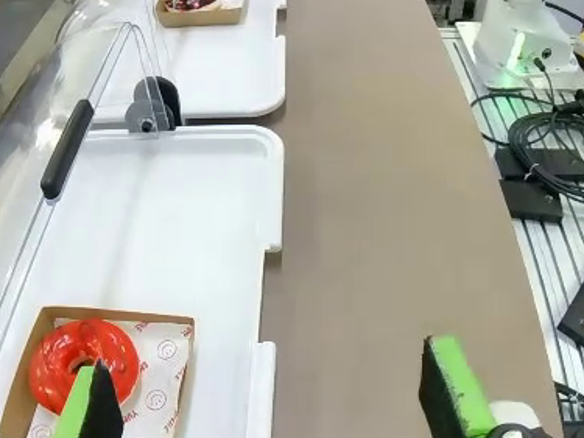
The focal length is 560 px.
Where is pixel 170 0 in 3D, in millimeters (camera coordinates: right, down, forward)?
(-189, -351, 847)

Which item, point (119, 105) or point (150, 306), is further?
point (119, 105)

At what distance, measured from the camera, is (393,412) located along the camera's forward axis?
1.444 feet

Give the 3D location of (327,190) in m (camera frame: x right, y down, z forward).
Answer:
(0.039, -0.030, 0.604)

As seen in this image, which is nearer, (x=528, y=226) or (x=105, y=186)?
(x=105, y=186)

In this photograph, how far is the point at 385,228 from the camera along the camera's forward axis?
1.868 ft

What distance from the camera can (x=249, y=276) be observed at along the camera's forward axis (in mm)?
520

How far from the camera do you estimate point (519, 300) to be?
51.1 centimetres

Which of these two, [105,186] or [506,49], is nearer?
[105,186]

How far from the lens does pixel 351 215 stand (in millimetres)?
582

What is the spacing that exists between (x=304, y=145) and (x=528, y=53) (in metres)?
0.560

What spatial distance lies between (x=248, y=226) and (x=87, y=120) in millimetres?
221

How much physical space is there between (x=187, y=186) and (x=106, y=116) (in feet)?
0.586

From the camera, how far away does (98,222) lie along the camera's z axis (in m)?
0.567

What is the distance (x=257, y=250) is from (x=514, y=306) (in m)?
0.253

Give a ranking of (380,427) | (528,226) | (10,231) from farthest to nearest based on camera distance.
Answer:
(528,226), (380,427), (10,231)

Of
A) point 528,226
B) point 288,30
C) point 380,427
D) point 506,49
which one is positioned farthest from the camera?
point 506,49

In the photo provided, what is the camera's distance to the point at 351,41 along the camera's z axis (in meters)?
0.808

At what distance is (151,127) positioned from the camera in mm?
620

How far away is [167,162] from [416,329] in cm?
32.6

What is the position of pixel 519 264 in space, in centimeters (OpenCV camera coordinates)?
(23.0, 4.6, 53.9)

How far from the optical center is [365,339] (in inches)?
19.12

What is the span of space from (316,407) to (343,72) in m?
0.472
